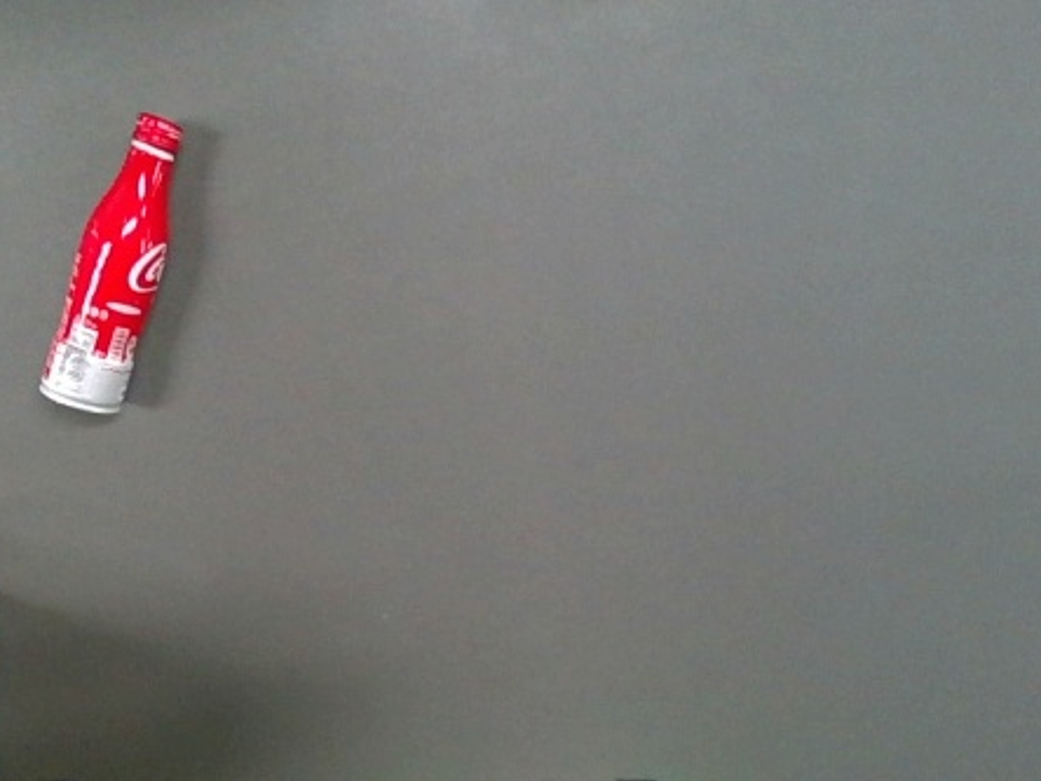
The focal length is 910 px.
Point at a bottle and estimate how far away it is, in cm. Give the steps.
Pixel: (120, 254)
Opposite edges: (78, 409), (161, 118)
Apparent size = √((161 − 78)² + (409 − 118)²) = 303 px
Actual size ≈ 19.2 cm
Depth = focal length × actual size / apparent size = 910 × 19.2 / 303 = 57.7 cm
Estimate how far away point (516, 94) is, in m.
0.589
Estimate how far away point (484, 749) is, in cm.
69.4
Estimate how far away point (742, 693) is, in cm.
69.1
